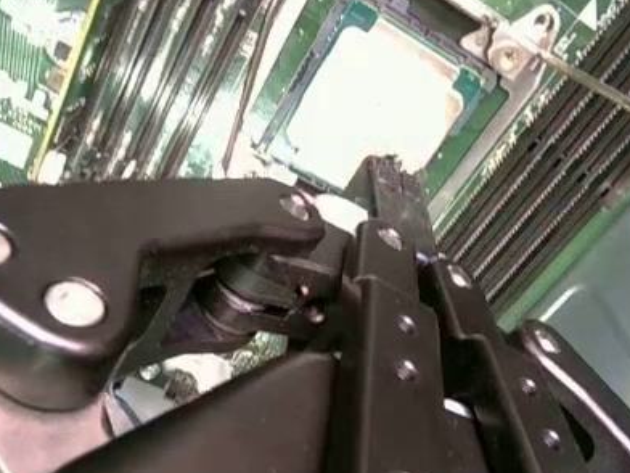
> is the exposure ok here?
No, the top of the processor is blown out to white.
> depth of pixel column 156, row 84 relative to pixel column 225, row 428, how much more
12.3 centimeters
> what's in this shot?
A black gripper with riveted linkages is reaching over a green computer motherboard, with a processor in its socket and rows of long slots on both sides.
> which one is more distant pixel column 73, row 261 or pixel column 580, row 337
pixel column 580, row 337
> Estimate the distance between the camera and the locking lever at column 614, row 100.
19.1 centimeters
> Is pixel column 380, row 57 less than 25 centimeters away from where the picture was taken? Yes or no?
yes
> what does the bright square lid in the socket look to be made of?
shiny metal
